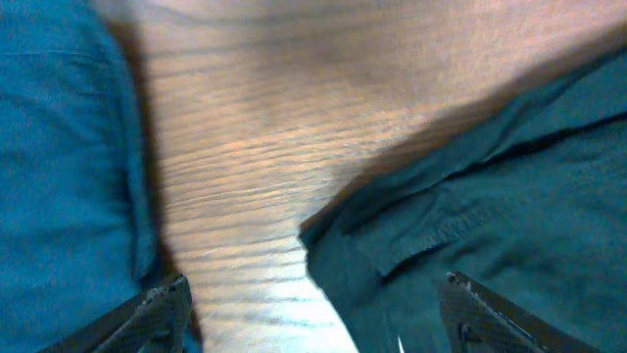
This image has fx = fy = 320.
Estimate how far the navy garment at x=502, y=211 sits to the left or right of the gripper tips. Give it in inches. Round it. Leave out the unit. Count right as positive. 4
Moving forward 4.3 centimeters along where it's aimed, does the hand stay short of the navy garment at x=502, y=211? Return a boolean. true
